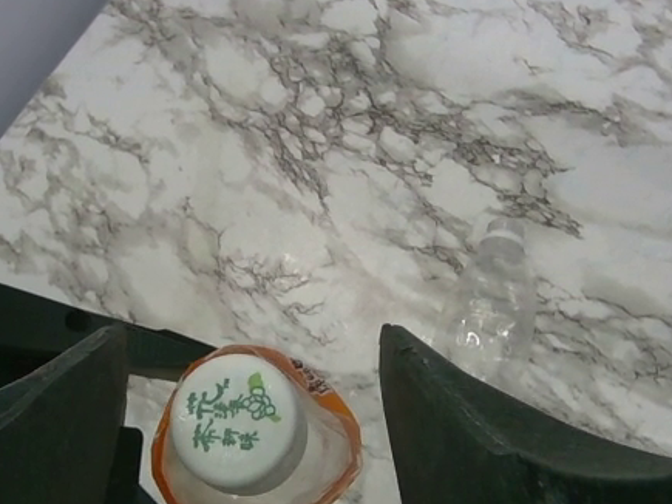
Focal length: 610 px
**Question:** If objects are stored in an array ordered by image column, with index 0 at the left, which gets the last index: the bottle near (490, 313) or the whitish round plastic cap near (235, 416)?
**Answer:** the bottle

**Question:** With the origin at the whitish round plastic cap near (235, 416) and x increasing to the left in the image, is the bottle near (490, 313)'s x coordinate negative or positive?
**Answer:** negative

